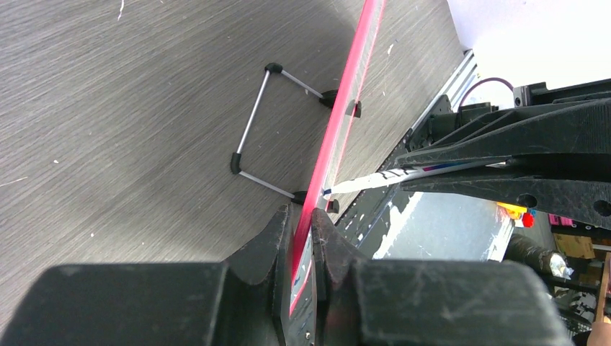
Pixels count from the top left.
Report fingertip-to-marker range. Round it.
9 centimetres.
